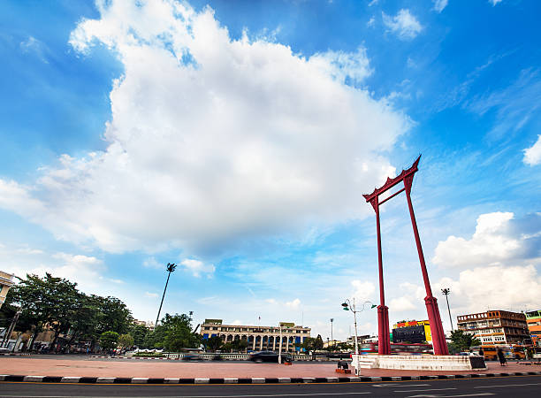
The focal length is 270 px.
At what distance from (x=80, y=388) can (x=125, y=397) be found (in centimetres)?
282

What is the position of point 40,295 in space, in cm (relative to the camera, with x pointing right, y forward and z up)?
(-3550, 4116, -1492)

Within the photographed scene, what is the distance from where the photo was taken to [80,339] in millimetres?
60156

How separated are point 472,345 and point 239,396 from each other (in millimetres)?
88830

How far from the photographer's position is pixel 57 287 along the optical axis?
142 feet

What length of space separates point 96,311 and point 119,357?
1754cm

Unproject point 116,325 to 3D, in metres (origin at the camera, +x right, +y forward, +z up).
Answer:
(-34.40, 59.53, -28.09)

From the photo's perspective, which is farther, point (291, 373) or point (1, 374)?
point (291, 373)

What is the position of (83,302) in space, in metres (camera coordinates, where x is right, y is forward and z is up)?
(-32.50, 46.41, -18.05)

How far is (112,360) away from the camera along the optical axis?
89.4 ft

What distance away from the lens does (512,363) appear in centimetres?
3538

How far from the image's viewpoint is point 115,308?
59.6 meters

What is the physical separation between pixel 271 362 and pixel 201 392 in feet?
86.5

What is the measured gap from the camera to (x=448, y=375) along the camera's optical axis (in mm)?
16906

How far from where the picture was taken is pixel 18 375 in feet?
34.4

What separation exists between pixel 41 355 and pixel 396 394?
136ft

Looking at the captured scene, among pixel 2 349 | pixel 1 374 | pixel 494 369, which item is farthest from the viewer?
pixel 2 349

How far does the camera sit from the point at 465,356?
20.6 metres

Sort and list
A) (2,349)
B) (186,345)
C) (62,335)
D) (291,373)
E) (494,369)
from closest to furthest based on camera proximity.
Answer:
(291,373) < (494,369) < (2,349) < (186,345) < (62,335)

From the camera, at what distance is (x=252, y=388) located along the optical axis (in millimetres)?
10562

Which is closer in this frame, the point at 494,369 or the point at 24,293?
the point at 494,369

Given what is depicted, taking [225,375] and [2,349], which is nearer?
[225,375]

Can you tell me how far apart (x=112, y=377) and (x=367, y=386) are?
11309 mm
